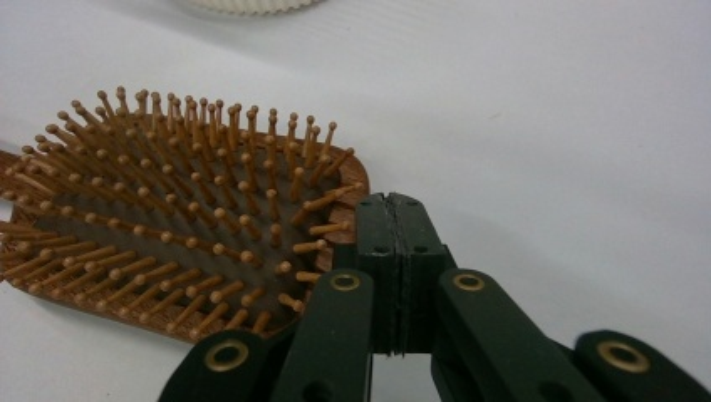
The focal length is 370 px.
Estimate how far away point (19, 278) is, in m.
0.103
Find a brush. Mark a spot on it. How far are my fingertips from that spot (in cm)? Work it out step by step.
Where the fingertips would meet: pixel (383, 222), depth ≈ 11.2 cm
Brush: pixel (181, 220), depth ≈ 10.7 cm
Forward = object depth − fingertip depth = 10.7 − 11.2 = -0.5 cm
Right of the fingertips ≈ -6.0 cm
Down from the fingertips ≈ -0.1 cm
Straight-line distance = √(forward² + right² + down²) = √((-0.5)² + (-6.0)² + (-0.1)²) = 6.0 cm
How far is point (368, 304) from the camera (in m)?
0.061
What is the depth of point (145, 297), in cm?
9.5
